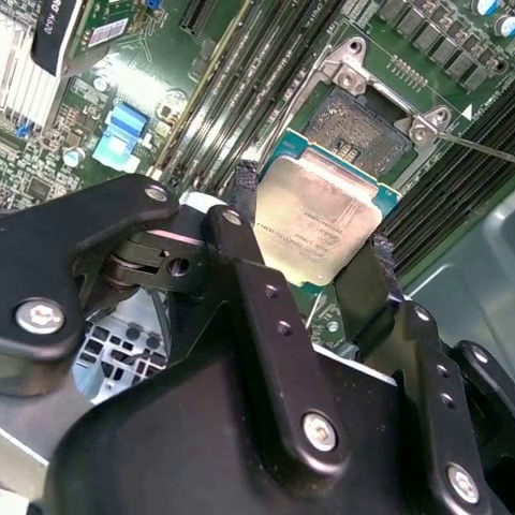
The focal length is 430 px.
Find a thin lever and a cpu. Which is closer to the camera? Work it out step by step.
Thin lever: at (490, 150), depth ≈ 21.9 cm
Cpu: at (324, 235), depth ≈ 14.7 cm
Comparison: 14.7 < 21.9
Closer: cpu
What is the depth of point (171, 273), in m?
0.105
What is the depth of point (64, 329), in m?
0.061
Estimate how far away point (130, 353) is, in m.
0.315
